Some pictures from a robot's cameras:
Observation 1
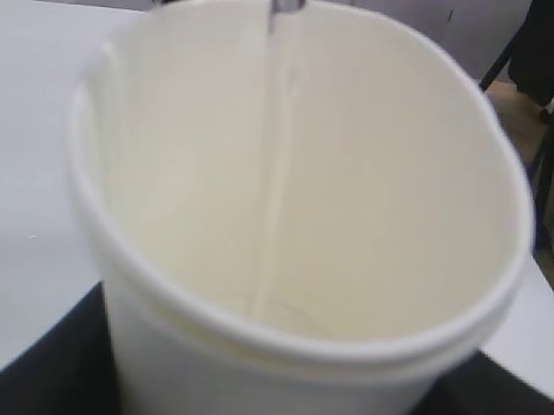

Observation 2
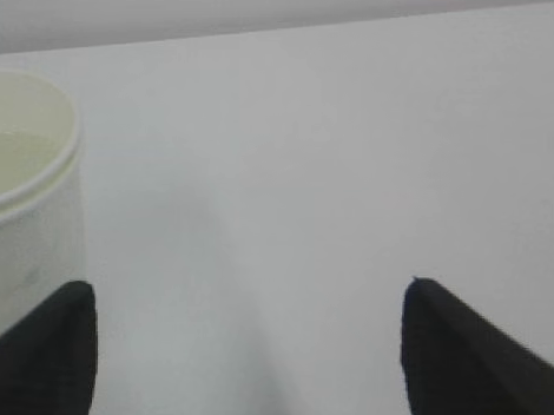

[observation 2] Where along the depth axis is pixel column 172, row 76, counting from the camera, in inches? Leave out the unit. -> 14.6
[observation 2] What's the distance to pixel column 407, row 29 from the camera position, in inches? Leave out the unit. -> 17.5
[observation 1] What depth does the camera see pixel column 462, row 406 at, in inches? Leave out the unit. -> 3.1
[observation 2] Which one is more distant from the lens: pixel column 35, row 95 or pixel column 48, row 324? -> pixel column 35, row 95
